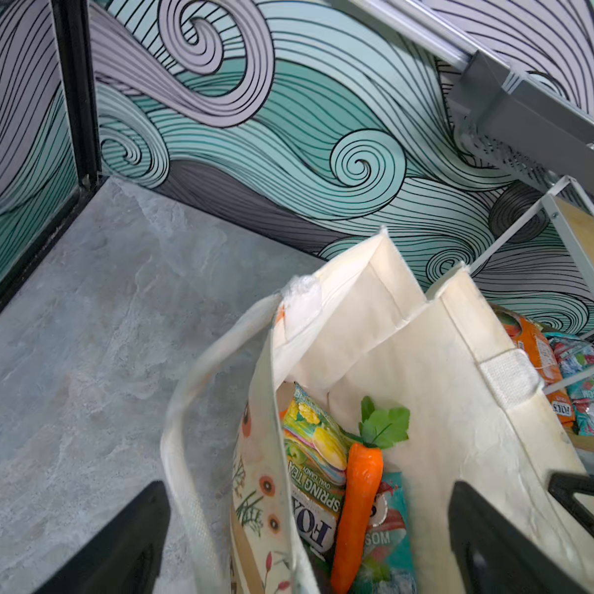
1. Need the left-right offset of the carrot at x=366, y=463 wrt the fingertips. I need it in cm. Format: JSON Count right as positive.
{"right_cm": 6.6}
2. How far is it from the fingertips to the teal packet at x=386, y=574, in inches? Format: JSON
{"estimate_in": 12.3}
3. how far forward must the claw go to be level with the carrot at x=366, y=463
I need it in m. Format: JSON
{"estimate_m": 0.189}
